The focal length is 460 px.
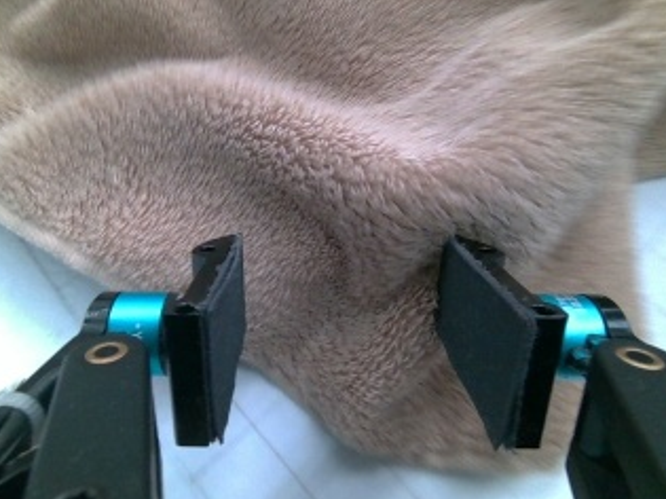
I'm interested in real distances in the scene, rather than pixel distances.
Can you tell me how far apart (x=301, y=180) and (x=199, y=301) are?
0.156 feet

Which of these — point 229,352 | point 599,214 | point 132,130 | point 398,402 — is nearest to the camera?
point 229,352

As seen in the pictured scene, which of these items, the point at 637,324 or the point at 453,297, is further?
the point at 637,324

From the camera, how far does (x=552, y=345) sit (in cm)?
7.3

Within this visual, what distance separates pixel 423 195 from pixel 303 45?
99 mm

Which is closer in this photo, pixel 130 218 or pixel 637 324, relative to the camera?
pixel 130 218

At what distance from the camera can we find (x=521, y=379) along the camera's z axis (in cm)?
7.4

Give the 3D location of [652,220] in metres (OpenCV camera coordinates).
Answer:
(0.114, -0.010, 0.173)

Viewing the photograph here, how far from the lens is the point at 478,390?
0.280ft

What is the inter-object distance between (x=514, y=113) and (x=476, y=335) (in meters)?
0.055

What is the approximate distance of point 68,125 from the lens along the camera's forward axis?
5.11 inches

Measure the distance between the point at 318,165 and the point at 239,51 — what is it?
9.1 cm

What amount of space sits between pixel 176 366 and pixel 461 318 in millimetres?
55

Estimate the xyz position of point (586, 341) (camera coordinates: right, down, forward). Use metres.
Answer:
(0.043, 0.016, 0.081)

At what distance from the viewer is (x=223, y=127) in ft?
0.389

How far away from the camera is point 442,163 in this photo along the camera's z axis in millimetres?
105

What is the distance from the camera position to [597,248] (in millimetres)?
145

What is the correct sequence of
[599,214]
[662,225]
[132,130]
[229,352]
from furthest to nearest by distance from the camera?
[662,225], [599,214], [132,130], [229,352]

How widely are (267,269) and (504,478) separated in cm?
7.1

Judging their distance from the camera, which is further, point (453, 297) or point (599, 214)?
point (599, 214)

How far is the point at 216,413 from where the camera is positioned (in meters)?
0.076

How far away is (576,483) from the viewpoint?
0.073m

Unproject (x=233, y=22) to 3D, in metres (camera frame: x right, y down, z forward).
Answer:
(-0.038, -0.087, 0.173)
